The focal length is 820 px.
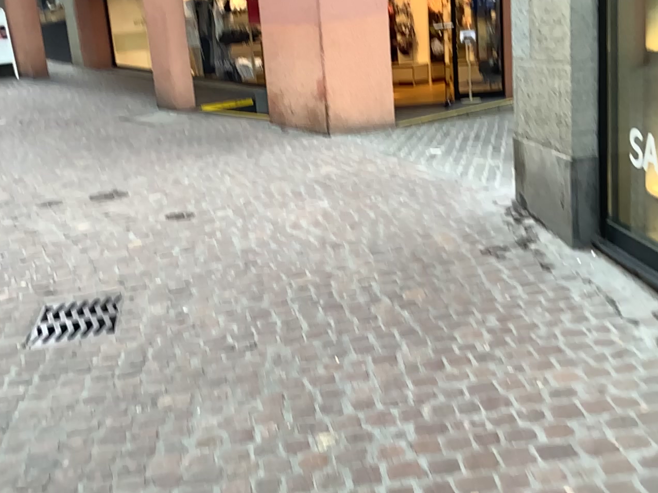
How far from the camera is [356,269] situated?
413cm

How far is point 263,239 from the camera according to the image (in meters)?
4.72

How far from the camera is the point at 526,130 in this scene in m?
4.63

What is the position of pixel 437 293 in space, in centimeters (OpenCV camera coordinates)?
(49, 21, 376)

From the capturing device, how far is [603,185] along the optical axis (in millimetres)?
4117

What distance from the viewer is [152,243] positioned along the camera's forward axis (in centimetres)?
482

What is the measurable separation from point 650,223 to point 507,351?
134 cm

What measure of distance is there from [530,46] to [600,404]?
2.41m

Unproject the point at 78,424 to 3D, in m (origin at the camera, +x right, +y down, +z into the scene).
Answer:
(-0.86, 0.61, 2.82)

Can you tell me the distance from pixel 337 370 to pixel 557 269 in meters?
1.40

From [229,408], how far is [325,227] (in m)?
2.12

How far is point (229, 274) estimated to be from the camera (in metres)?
4.21

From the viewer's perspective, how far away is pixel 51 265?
179 inches

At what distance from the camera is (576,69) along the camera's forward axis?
3951 millimetres

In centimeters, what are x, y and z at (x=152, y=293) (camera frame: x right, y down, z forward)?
(-87, 23, 403)

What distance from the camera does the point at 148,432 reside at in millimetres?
2746
